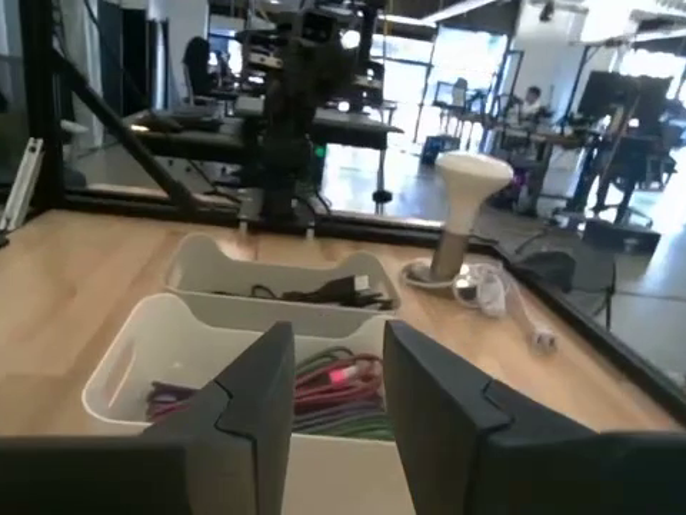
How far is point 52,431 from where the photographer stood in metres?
0.291

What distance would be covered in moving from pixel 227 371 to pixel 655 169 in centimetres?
530.5

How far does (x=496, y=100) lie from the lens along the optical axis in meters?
4.939

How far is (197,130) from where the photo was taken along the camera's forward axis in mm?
1223

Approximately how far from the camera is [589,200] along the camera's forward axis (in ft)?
14.789

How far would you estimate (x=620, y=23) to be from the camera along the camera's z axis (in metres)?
4.682

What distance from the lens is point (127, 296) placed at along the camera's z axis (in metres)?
0.474

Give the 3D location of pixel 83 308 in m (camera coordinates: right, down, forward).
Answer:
(-0.258, 0.050, 0.437)

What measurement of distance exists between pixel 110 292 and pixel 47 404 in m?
0.182

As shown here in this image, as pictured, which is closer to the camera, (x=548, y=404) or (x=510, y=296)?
(x=548, y=404)

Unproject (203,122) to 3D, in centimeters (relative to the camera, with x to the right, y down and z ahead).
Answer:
(-38.5, -37.2, 124.9)

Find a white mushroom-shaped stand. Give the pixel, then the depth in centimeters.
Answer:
(466,200), 59.1 centimeters

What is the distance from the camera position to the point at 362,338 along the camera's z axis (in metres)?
0.356

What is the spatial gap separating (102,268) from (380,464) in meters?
0.436

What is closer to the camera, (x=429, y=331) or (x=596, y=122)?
(x=429, y=331)

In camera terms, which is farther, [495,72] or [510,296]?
[495,72]

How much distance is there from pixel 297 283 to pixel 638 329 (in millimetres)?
2868

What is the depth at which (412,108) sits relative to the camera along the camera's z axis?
501.5 cm
